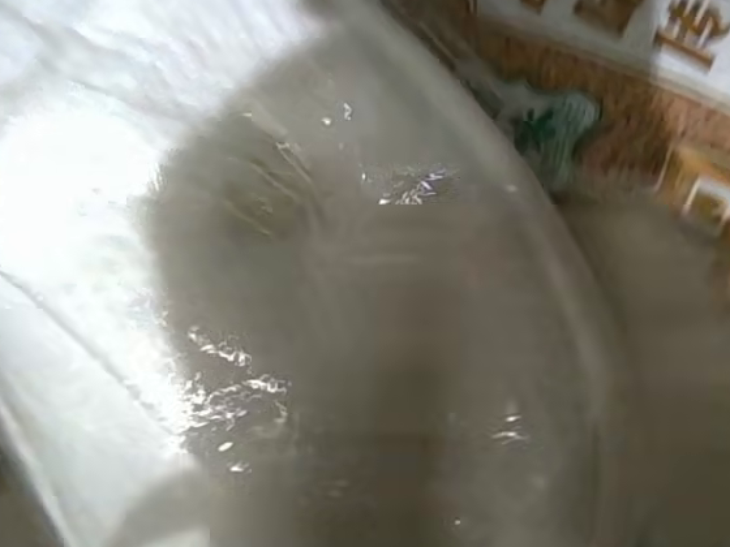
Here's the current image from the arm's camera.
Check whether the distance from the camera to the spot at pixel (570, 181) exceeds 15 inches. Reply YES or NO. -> NO
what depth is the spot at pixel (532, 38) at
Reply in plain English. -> The spot at pixel (532, 38) sits about 6.8 inches away.
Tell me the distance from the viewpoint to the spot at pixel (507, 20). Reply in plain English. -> 6.9 inches from the camera.
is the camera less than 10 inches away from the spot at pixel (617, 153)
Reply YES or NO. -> YES
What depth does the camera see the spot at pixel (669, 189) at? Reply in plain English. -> Its depth is about 6.3 inches.
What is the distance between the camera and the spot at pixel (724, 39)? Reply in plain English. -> Its depth is about 6.3 inches.
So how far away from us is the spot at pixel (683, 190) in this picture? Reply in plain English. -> Depth: 6.2 inches.
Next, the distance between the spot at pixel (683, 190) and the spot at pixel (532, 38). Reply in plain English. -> The distance is about 1.8 inches.
